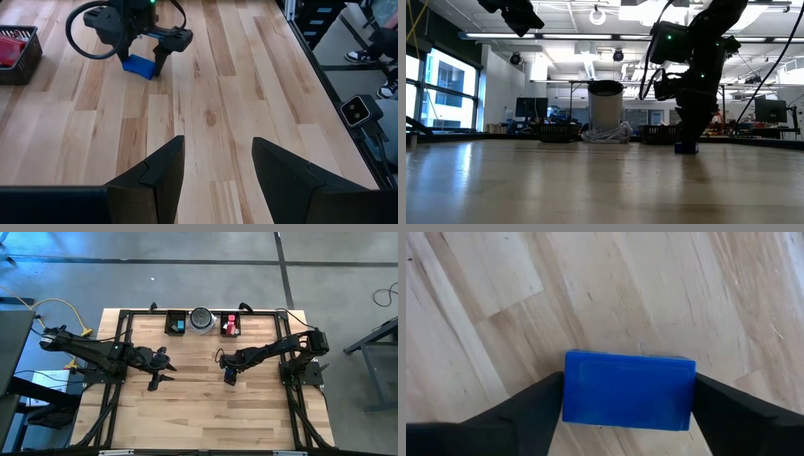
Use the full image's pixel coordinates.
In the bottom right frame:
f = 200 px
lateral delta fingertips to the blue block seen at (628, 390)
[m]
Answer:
Left 0.002 m.
